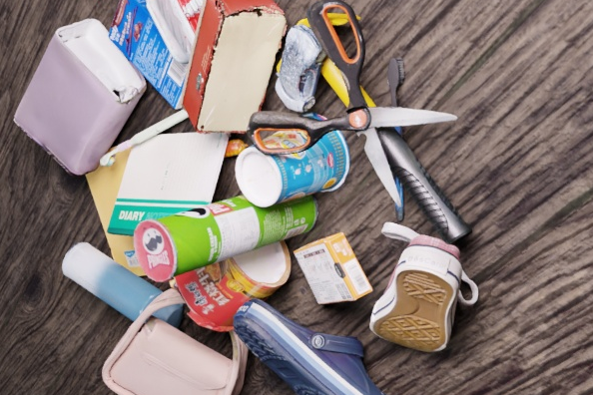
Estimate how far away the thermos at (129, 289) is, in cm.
142.2
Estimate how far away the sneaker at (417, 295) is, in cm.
98.3
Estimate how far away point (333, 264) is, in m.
1.07
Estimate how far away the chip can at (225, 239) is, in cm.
107.4
